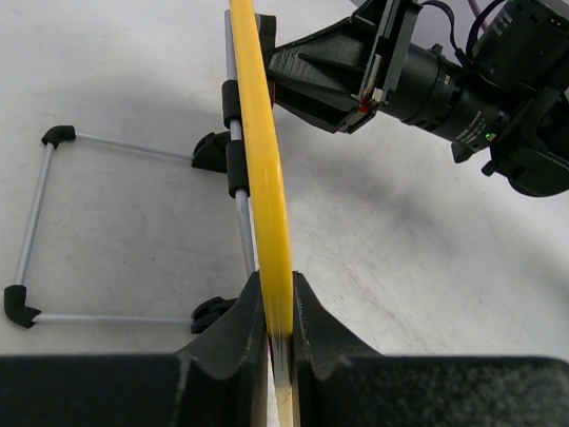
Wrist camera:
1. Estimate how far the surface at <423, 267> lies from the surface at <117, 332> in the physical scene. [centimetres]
28.1
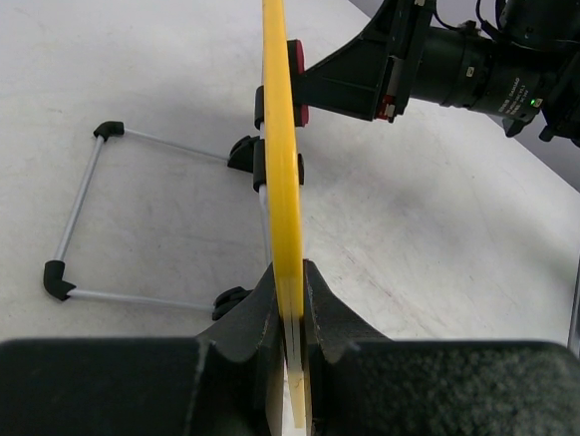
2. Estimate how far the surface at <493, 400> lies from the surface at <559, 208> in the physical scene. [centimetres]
69.4
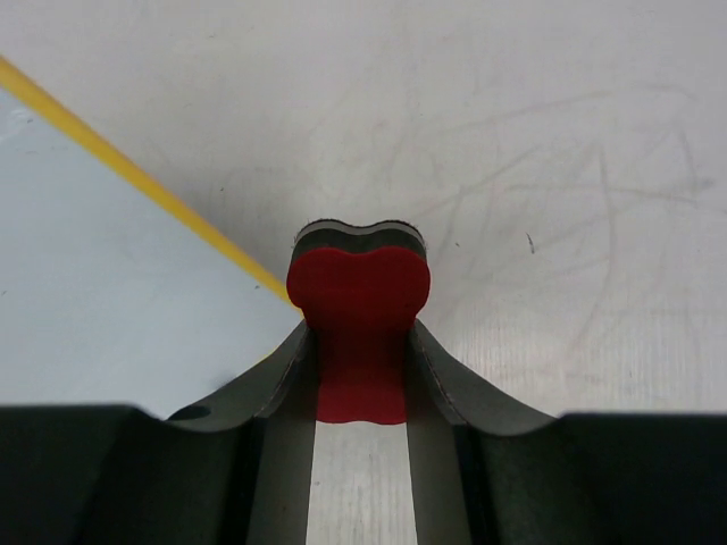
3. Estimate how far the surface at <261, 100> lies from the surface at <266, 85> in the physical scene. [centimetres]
1.2
